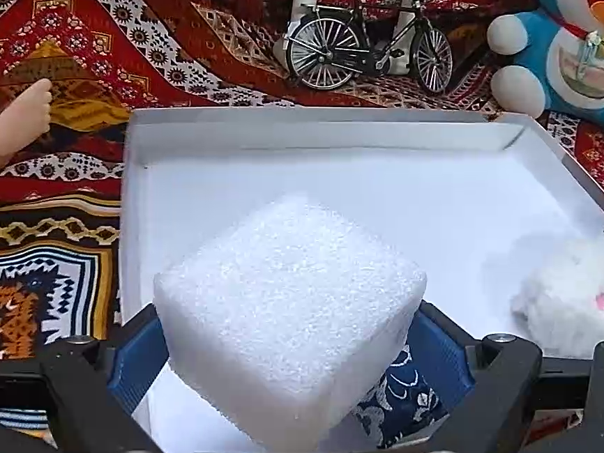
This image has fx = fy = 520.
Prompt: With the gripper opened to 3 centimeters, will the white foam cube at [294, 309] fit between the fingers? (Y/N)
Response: N

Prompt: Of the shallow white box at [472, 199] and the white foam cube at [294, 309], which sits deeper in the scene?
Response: the shallow white box

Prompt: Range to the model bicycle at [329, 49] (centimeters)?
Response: 43 centimeters

